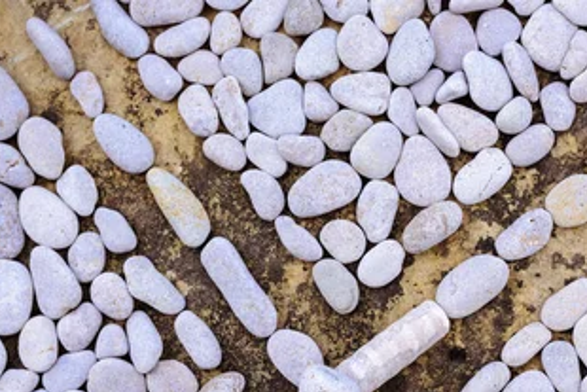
- Euclidean the spot at column 472, row 292–the elongated pebble at column 239, row 288 (mm): 89
- the elongated pebble at column 239, row 288 camera range (mm): 509
- the spot at column 315, row 277 depth (from camera) (mm): 511
- range to the spot at column 472, row 292 (mm): 506
